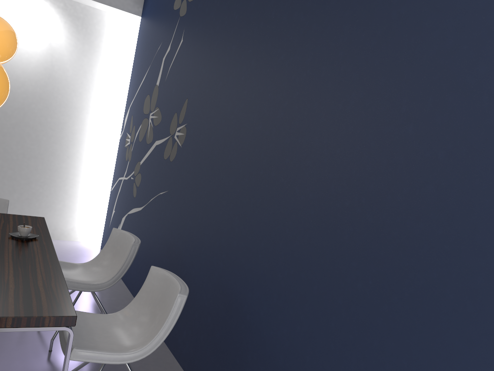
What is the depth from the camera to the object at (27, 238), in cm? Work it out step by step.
Opposite edges: (8, 234), (38, 236)
Actual span across the line of sight ≈ 19.8 cm
Apparent span = √((38 - 8)² + (236 - 234)²) = 30 px
Focal length ≈ 430 px
Depth = focal length × actual span / apparent span = 430 × 19.8 / 30 = 283.8 cm
